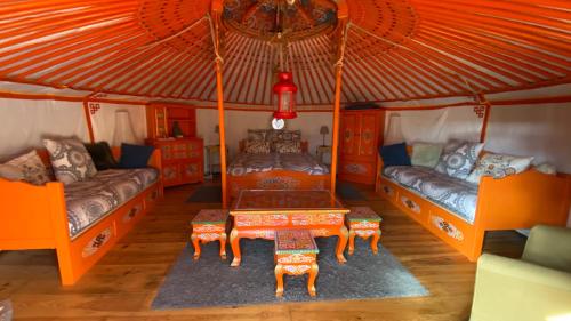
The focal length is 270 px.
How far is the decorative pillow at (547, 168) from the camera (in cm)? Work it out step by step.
Opposite edges: (534, 165), (556, 170)
Real size ≈ 22.7 cm
Size in pixels = √((556 − 534)² + (170 − 165)²) = 23 px
Depth = focal length × real size / size in pixels = 270 × 22.7 / 23 = 266.5 cm
